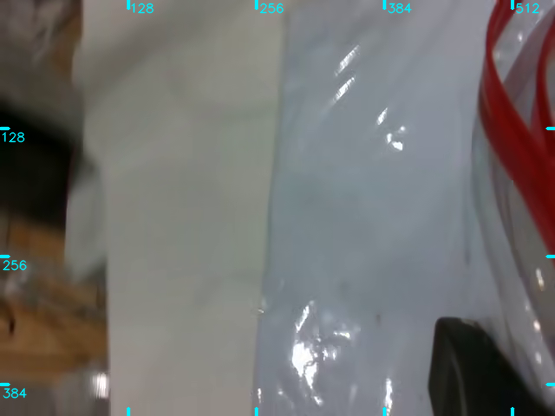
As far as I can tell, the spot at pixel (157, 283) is 33.3 cm from the camera.
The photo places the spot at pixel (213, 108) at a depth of 36.5 cm.
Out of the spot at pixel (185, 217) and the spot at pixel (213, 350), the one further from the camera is the spot at pixel (185, 217).
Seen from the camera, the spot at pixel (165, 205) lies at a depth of 35.8 cm.
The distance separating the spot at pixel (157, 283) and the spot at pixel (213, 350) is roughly 6.9 cm.
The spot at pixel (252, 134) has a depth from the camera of 33.0 cm.
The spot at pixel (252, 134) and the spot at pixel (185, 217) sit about 6.9 cm from each other.
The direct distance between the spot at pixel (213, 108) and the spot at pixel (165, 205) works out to 7.4 cm.
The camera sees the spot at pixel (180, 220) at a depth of 34.2 cm.
